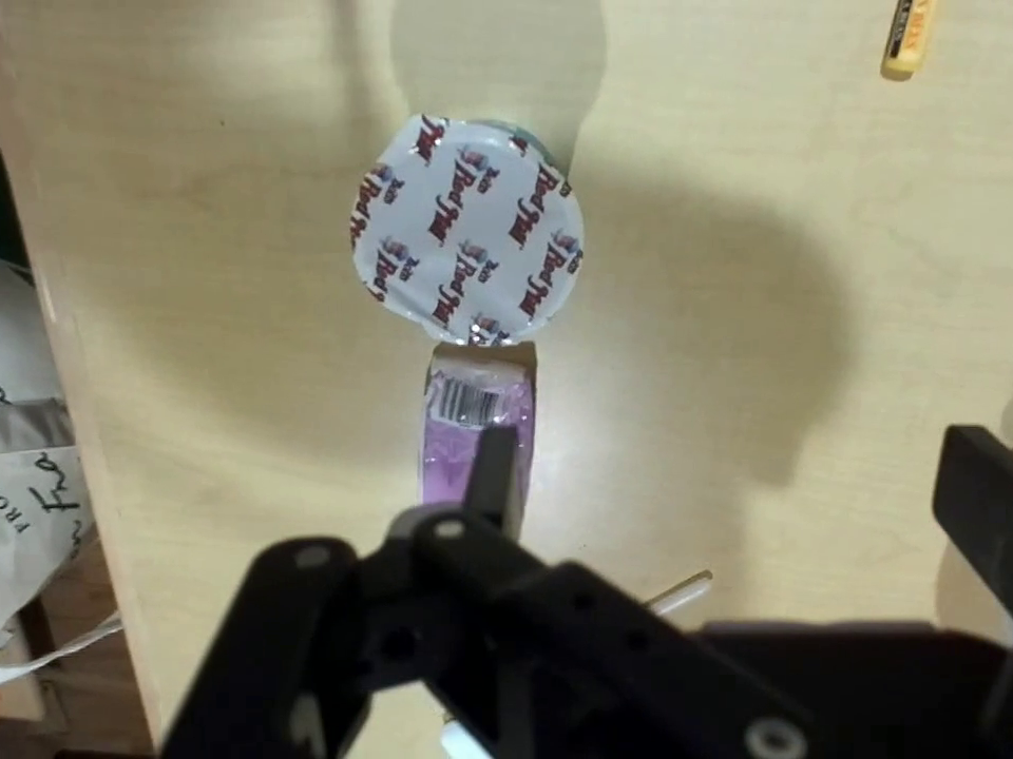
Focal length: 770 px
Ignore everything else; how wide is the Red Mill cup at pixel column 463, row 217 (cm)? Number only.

9.4

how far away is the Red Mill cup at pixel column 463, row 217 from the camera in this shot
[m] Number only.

0.317

